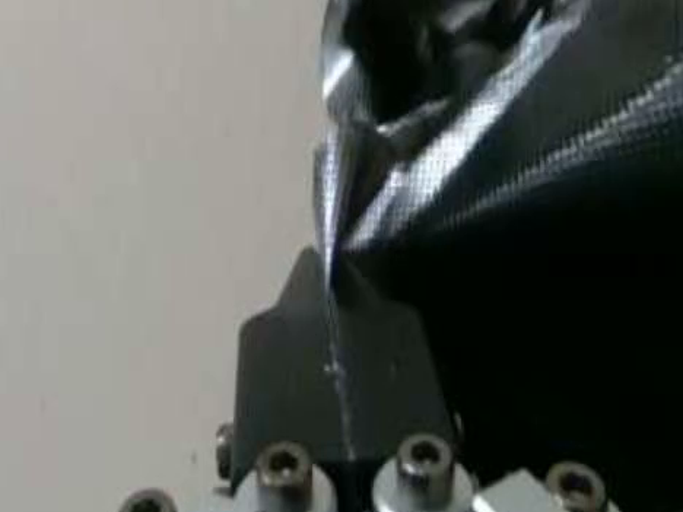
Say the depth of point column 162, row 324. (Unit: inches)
11.1 inches.
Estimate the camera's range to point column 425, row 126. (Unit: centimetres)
Close to 13.6 centimetres.
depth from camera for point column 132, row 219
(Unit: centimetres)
Roughly 28.5 centimetres from the viewpoint.
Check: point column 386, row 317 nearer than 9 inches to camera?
Yes
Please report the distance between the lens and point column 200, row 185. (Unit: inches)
Close to 10.1 inches.
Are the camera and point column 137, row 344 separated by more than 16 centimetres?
Yes
